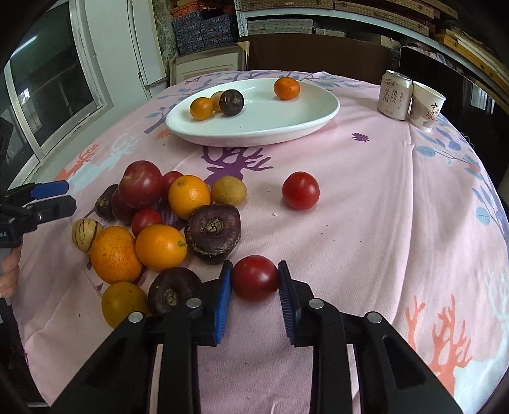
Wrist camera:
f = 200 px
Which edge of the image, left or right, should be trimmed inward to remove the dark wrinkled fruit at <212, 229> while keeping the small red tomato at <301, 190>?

Left.

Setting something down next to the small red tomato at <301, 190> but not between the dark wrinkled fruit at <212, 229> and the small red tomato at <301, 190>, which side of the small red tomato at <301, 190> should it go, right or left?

Right.

